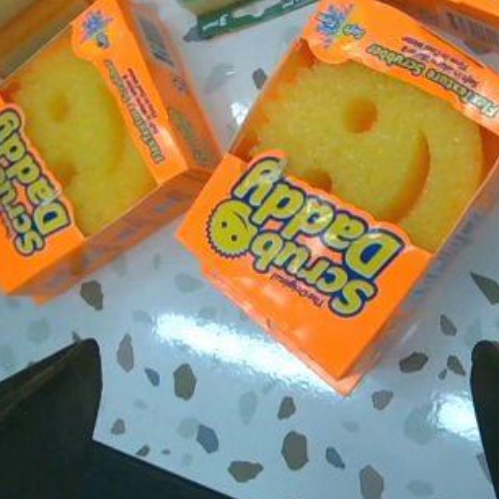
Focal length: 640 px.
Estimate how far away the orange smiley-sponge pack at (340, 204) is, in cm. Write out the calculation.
Actual size: about 13.6 cm
Endpoints: (260, 323), (449, 44)
Apparent size = sqrt((449 - 260)^2 + (323 - 44)^2) = 337 px
Depth = focal length * actual size / apparent size = 640 * 13.6 / 337 = 25.8 cm
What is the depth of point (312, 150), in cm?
27.1
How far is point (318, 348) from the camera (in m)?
0.27
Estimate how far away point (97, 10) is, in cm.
31.1
